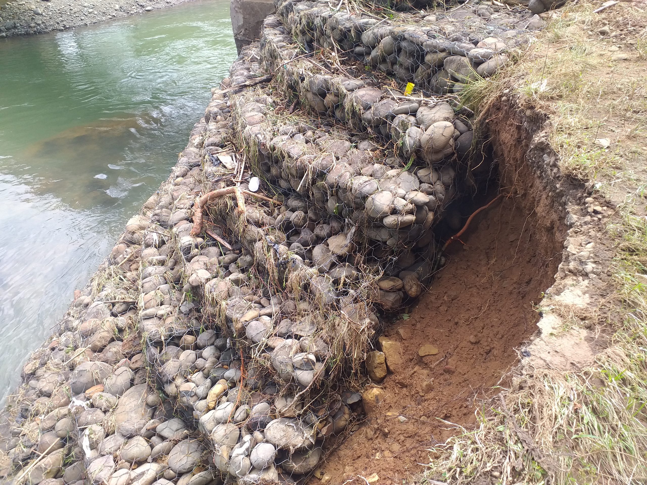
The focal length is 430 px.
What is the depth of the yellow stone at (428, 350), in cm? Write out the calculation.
Endpoints: (418, 352), (438, 349)
True span ~ 14.3 cm
Span in the image = sqrt((438 - 418)**2 + (352 - 349)**2) = 20 px
Depth = focal length * true span / span in the image = 430 * 14.3 / 20 = 307.4 cm
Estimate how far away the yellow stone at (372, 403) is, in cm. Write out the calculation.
Endpoints: (371, 387), (371, 415)
True span ~ 20.0 cm
Span in the image = 415 - 387 = 28 px
Depth = focal length * true span / span in the image = 430 * 20.0 / 28 = 307.1 cm
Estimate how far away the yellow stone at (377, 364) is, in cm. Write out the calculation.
Endpoints: (373, 351), (378, 382)
True span ~ 22.6 cm
Span in the image = sqrt((378 - 373)**2 + (382 - 351)**2) = 31 px
Depth = focal length * true span / span in the image = 430 * 22.6 / 31 = 313.5 cm
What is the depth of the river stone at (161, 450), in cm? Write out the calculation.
Endpoints: (151, 456), (173, 443)
True span ~ 19.2 cm
Span in the image = sqrt((173 - 151)**2 + (456 - 443)**2) = 26 px
Depth = focal length * true span / span in the image = 430 * 19.2 / 26 = 317.5 cm
